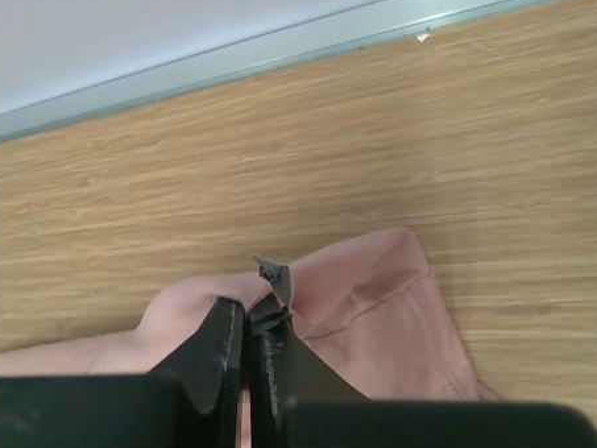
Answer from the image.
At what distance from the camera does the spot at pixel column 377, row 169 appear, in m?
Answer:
about 0.305 m
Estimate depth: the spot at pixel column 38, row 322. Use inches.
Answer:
about 15.4 in
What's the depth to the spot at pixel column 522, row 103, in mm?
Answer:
about 281 mm
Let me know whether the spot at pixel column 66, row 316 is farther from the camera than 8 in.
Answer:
yes
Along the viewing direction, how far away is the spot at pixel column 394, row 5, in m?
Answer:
about 0.327 m
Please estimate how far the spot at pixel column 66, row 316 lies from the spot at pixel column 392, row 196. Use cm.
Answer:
about 26.1 cm
